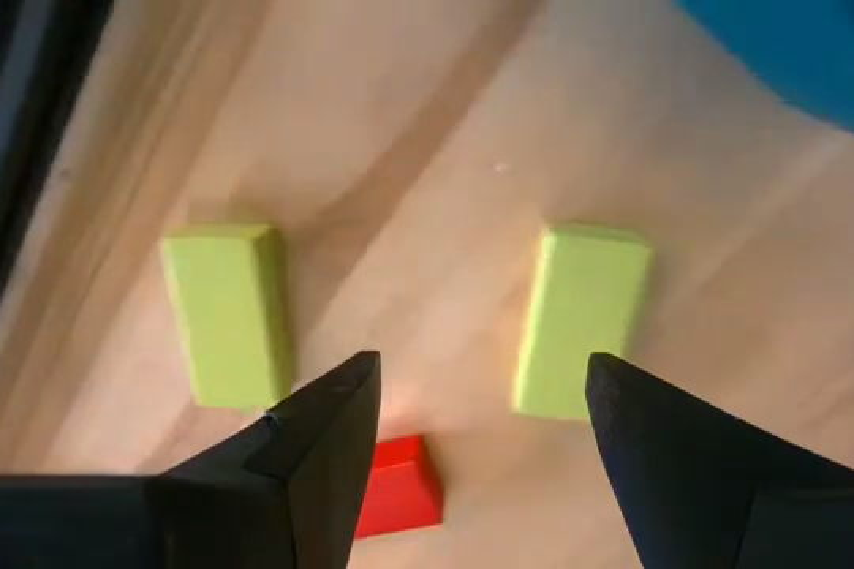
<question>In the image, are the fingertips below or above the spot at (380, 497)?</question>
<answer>above</answer>
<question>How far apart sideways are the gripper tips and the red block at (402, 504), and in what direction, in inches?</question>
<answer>1.0 left</answer>
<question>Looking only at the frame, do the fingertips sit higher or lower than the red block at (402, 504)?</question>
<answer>higher</answer>
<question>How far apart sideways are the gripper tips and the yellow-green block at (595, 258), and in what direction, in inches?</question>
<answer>1.2 right</answer>
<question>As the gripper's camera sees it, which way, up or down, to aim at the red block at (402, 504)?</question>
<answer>down</answer>
